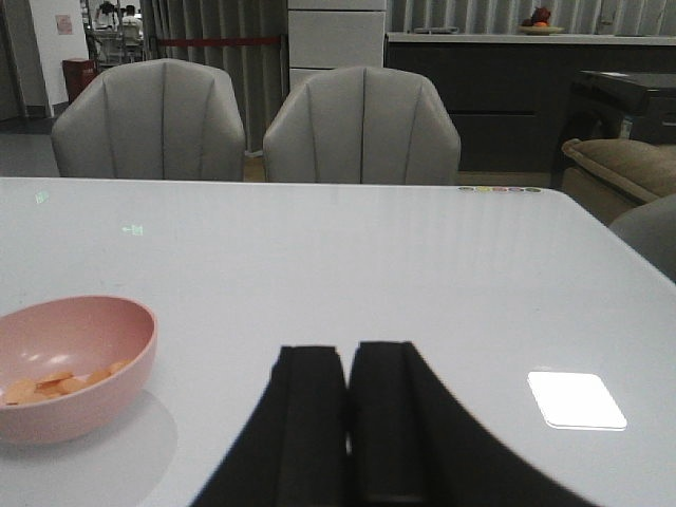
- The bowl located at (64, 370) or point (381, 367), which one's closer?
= point (381, 367)
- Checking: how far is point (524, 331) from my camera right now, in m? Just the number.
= 0.491
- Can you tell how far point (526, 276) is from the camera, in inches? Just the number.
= 23.6
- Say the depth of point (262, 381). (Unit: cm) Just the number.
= 41.2
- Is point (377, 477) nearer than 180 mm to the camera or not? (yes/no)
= yes
